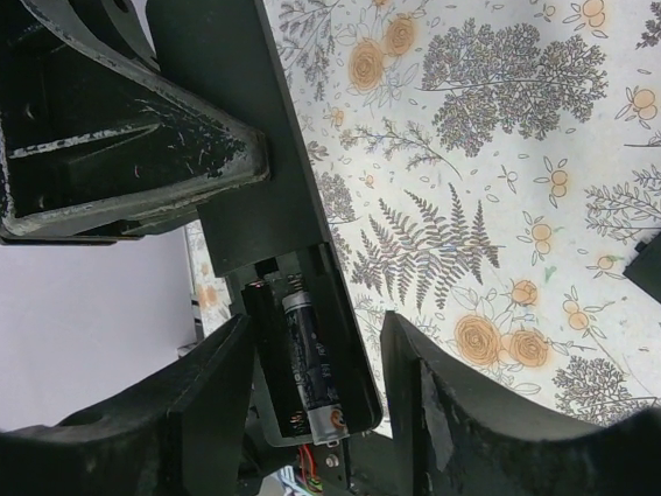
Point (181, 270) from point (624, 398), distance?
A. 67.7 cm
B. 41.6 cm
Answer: A
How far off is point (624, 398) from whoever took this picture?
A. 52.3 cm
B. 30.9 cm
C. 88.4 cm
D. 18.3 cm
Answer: B
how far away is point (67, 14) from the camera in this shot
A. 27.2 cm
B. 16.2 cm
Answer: B
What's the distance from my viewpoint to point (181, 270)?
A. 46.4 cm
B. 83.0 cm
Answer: B
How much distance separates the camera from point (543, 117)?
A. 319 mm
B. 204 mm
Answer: A
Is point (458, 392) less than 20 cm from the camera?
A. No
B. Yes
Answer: B
